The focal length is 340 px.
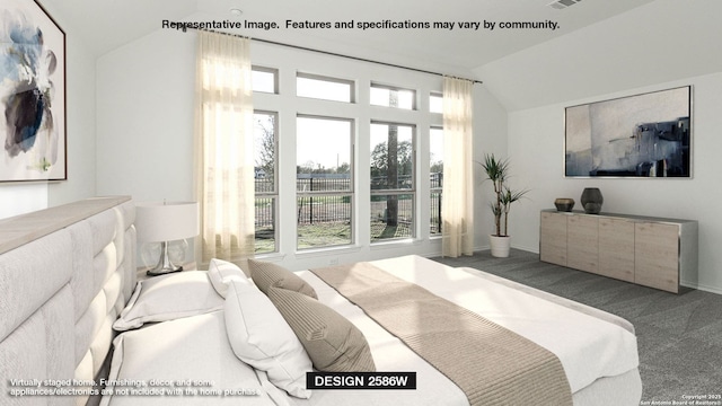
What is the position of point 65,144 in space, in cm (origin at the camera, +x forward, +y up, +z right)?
(208, 35, -178)

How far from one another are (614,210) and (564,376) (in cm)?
435

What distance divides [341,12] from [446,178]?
2.71 meters

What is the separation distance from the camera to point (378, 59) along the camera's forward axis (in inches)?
185

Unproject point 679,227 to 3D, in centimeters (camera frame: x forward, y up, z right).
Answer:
(361, -25, 334)

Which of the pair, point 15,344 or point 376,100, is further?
point 376,100

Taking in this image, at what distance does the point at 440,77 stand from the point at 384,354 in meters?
4.73

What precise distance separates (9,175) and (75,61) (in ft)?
5.11

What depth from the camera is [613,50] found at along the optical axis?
4.12m

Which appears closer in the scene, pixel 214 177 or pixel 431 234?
pixel 214 177

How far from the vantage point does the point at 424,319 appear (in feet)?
5.66

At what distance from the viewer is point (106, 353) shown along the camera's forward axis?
134 cm

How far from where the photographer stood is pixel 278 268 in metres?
1.93

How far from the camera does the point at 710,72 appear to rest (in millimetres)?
3777

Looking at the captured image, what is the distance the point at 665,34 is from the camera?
3.68 m

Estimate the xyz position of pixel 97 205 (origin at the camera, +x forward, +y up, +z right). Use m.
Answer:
(1.60, -0.01, -1.23)

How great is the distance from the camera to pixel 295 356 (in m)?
1.18

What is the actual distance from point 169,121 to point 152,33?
866 mm

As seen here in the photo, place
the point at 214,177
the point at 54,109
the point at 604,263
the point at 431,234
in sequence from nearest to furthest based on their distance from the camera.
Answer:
the point at 54,109
the point at 214,177
the point at 604,263
the point at 431,234

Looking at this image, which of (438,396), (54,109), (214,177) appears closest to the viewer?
(438,396)

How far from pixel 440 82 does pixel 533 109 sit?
1.69 m

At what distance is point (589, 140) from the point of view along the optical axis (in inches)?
193

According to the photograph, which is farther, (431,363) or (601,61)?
(601,61)
